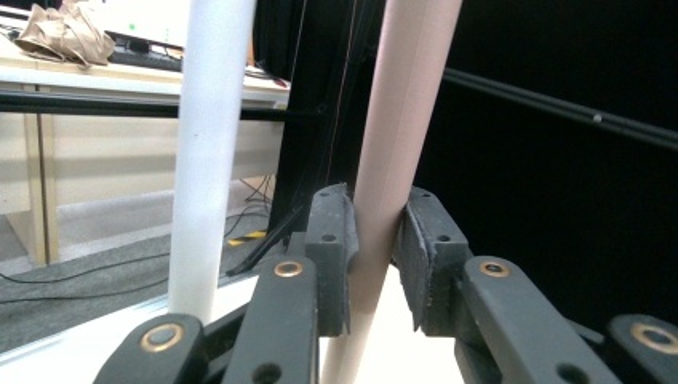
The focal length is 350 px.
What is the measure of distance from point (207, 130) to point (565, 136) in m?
1.159

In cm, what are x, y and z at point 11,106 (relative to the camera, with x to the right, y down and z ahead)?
(-66.6, -17.5, 70.2)

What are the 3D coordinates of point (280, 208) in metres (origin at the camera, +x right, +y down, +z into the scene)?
(-0.265, 0.074, 1.573)

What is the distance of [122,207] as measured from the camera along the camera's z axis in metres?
1.652

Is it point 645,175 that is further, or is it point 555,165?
point 555,165

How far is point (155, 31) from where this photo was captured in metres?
1.417

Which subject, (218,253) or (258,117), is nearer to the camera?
(218,253)

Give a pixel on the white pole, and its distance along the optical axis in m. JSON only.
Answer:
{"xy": [210, 160], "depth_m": 0.120}

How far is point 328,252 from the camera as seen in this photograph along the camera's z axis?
0.253 feet

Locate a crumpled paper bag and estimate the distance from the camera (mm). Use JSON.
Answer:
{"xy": [64, 37], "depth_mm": 1054}

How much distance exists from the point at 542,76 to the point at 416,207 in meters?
1.166

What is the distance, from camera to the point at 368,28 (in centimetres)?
131.5

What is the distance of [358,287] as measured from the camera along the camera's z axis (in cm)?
10.5

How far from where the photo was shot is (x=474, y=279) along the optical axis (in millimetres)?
67

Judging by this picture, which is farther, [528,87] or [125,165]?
[125,165]

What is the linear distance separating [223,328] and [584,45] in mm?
1218

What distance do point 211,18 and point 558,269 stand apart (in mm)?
1260

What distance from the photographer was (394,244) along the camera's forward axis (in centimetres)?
10.2

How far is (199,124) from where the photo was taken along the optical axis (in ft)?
0.372
